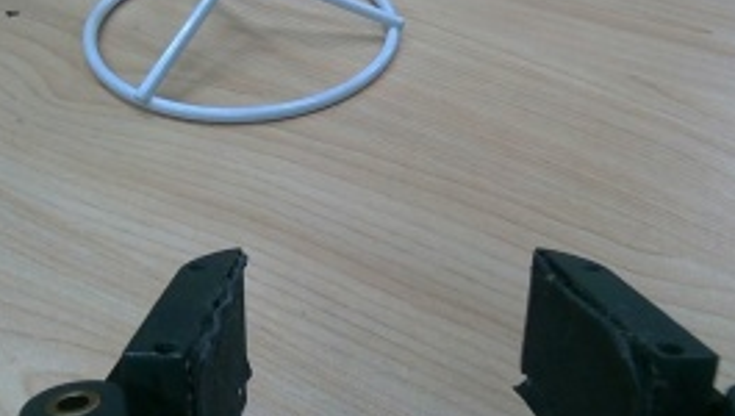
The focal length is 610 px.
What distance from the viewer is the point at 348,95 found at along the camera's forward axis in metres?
0.24

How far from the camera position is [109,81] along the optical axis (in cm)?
23.2

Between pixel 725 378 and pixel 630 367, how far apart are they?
11.1 centimetres

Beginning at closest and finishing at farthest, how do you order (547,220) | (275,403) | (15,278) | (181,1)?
1. (275,403)
2. (15,278)
3. (547,220)
4. (181,1)

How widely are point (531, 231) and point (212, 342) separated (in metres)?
0.14

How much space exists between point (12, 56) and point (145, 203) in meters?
0.11

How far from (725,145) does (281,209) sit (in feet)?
0.54

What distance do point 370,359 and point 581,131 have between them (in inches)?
5.03

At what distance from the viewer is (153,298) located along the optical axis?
16.7 cm

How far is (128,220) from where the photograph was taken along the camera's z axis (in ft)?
0.62

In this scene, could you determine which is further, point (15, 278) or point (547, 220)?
point (547, 220)

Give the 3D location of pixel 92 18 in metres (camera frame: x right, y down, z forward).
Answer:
(-0.120, -0.083, 0.262)

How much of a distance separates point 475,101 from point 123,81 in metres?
0.14

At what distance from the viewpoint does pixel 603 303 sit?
8.1cm

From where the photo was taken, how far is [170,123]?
0.731 ft

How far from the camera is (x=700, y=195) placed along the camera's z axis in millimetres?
211

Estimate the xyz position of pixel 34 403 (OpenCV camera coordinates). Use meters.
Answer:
(-0.037, 0.022, 0.063)

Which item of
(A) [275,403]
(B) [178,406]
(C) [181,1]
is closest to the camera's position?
(B) [178,406]

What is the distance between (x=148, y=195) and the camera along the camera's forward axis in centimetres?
19.5

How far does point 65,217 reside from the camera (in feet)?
0.61

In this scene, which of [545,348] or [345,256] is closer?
[545,348]

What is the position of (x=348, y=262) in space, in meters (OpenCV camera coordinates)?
(-0.006, 0.016, 0.181)

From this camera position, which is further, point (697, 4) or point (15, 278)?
point (697, 4)
